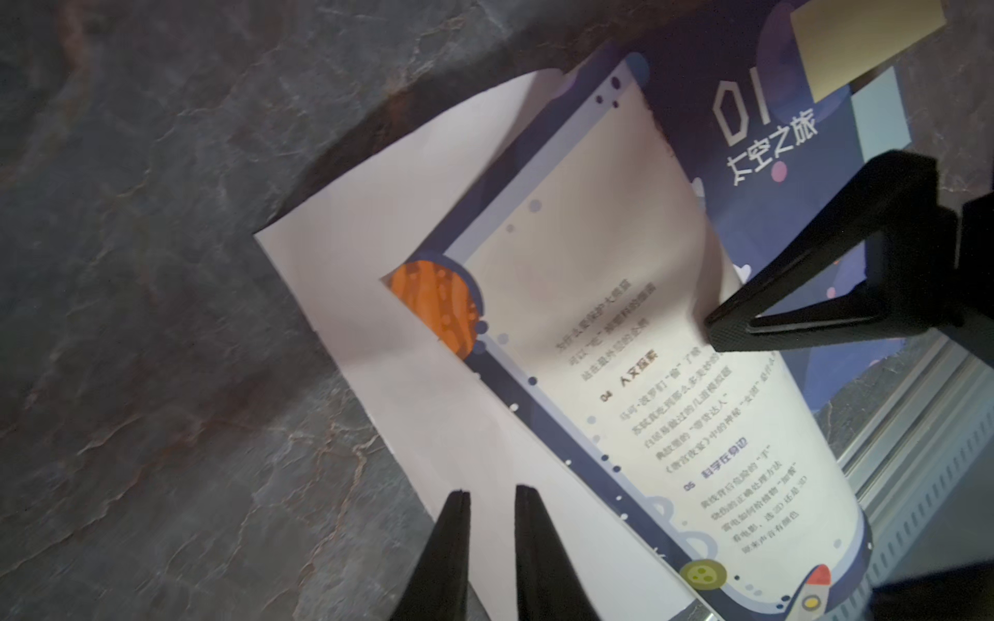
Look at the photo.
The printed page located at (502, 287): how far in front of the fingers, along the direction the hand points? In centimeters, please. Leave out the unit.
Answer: 8.3
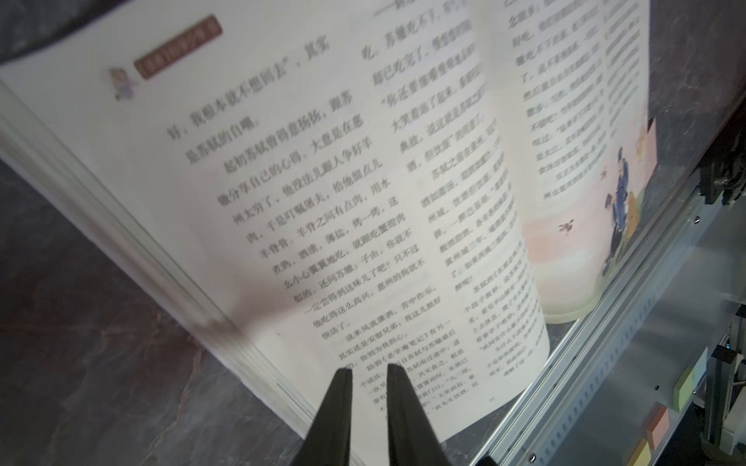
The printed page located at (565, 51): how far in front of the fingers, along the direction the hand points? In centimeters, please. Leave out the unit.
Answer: 9.1
